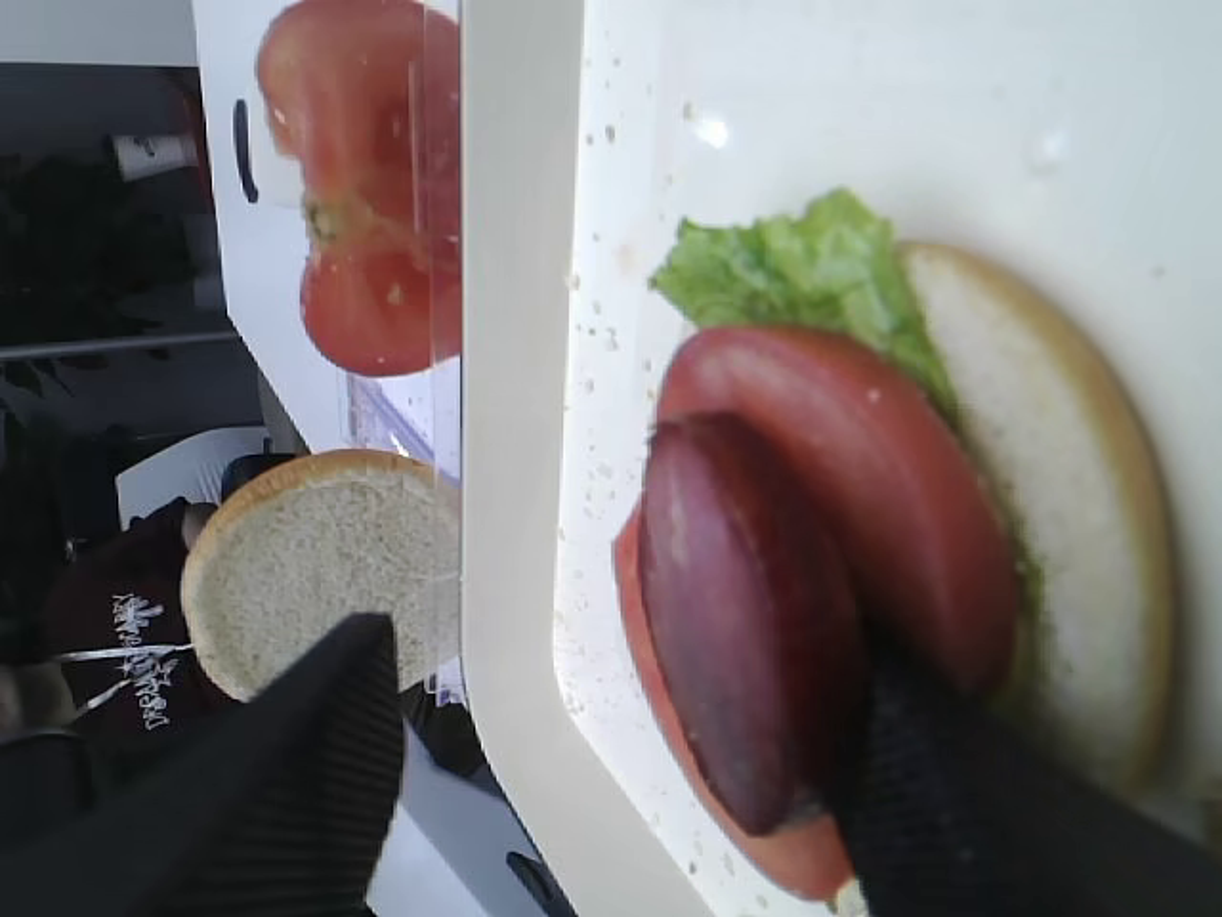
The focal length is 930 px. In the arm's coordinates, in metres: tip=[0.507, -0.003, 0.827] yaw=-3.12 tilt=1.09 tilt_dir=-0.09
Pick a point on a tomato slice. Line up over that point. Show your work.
Tomato slice: at (900, 499)
Spot straight below the gripper: (671, 671)
Gap right in the picture ≈ 0.022 m
Gap up in the picture ≈ 0.029 m
Picture right, in the arm's axes = (cos(yaw), sin(yaw)) = (cos(-3.12), sin(-3.12)) = (-1.000, -0.022)
Picture up, in the arm's axes = (-sin(yaw), cos(yaw)) = (0.022, -1.000)
Move = gap right × picture right + gap up × picture up = 0.022 × (-1.000, -0.022) + 0.029 × (0.022, -1.000) = (-0.021, -0.029) m
New position = tip + move = (0.507, -0.003) + (-0.021, -0.029) = (0.486, -0.032) m
Length of the move = √((-0.021)² + (-0.029)²) = 0.036 m
Lined up before moving (within 0.02 m)? 0.036 ≥ 0.02, so no
